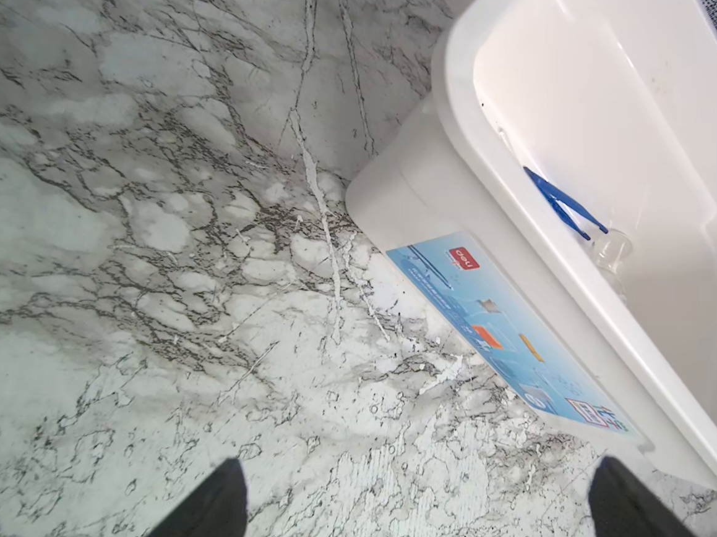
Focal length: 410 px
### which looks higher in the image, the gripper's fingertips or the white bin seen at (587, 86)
the white bin seen at (587, 86)

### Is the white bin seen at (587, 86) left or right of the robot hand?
right

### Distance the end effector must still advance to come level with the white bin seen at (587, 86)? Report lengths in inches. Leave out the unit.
11.8

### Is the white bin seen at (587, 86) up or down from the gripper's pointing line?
up

